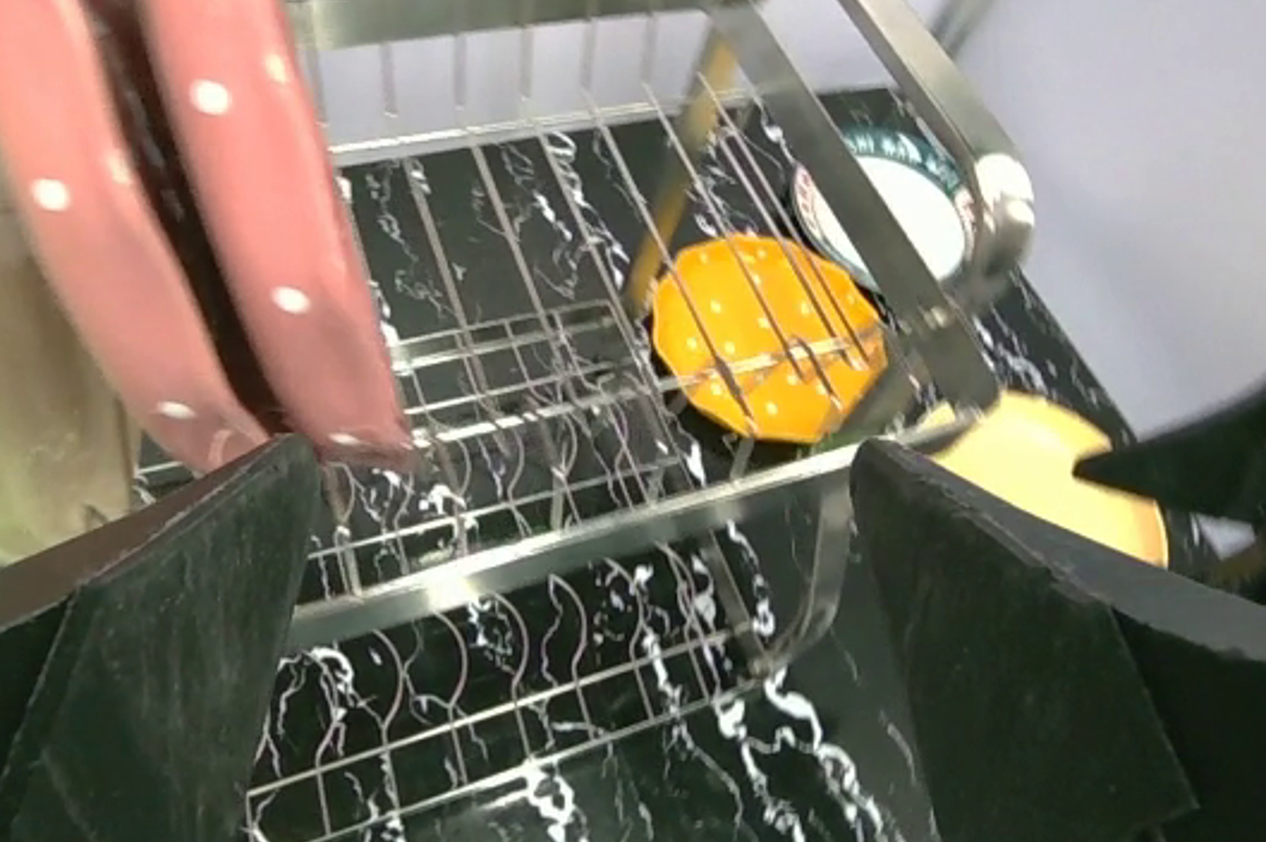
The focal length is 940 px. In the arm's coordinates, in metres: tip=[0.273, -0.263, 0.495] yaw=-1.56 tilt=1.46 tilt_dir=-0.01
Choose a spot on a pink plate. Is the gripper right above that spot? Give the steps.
Pink plate: at (221, 39)
Where the gripper would land: (441, 830)
Offset right in the picture ≈ -0.079 m
Offset up in the picture ≈ 0.091 m
Picture right, in the arm's axes = (cos(yaw), sin(yaw)) = (cos(-1.56), sin(-1.56)) = (0.011, -1.000)
Picture up, in the arm's axes = (-sin(yaw), cos(yaw)) = (1.000, 0.011)
Move = offset right × picture right + offset up × picture up = -0.079 × (0.011, -1.000) + 0.091 × (1.000, 0.011) = (0.090, 0.080) m
Goal = tip + move = (0.273, -0.263) + (0.090, 0.080) = (0.363, -0.183) m
Distance to move = √(0.090² + 0.080²) = 0.120 m
Lined up (within 0.02 m)? 0.120 ≥ 0.02, so no
